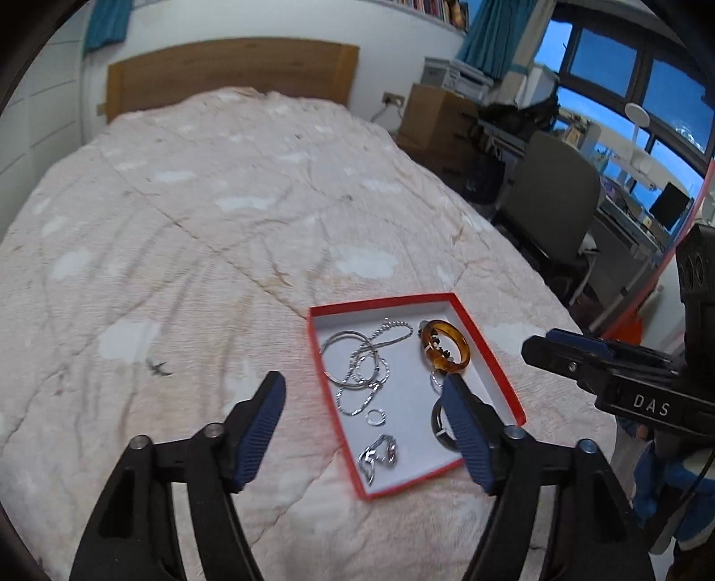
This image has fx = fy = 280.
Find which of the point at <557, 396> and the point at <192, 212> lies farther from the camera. point at <192, 212>
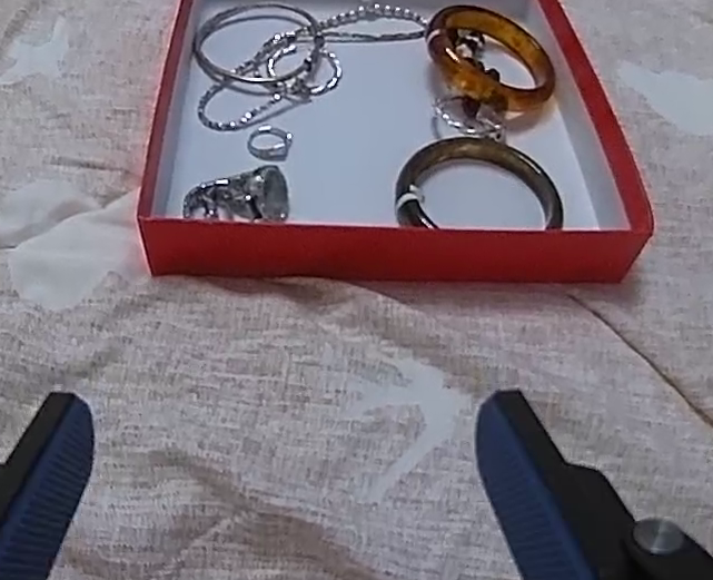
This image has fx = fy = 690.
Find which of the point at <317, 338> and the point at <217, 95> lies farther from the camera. point at <217, 95>
